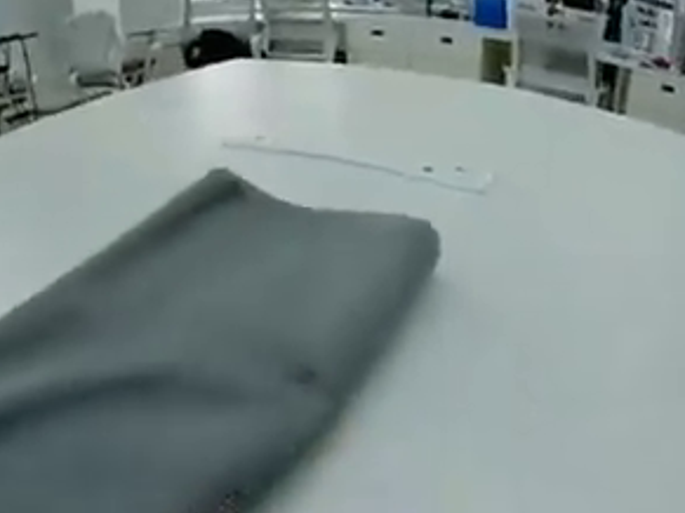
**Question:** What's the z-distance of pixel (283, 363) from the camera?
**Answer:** 23.5 cm.

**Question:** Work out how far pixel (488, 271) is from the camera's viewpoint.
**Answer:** 32.1 cm.

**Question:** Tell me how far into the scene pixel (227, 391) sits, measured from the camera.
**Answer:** 21.8 cm.

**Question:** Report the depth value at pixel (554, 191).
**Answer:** 45.3 cm.

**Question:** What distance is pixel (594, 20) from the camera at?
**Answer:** 251.6 cm.

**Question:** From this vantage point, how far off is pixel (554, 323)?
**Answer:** 27.4 cm.

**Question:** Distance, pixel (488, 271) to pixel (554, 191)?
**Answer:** 18.8 cm.

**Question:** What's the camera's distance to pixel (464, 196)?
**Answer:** 42.7 cm.

